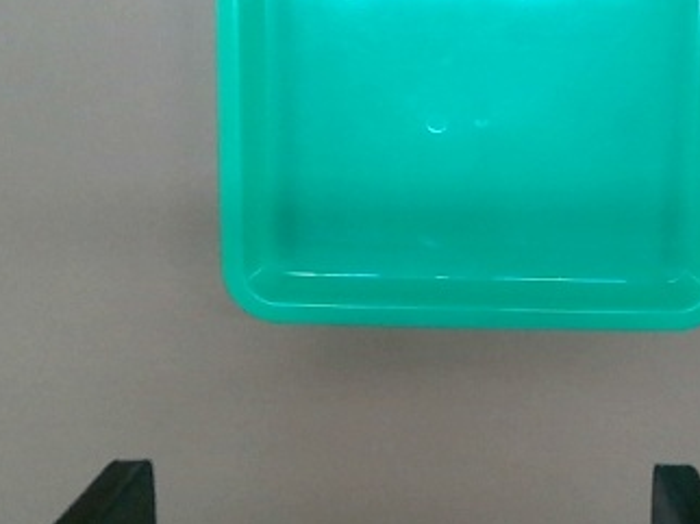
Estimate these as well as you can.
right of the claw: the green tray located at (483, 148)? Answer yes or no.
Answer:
yes
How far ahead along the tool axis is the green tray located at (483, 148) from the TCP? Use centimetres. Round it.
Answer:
40
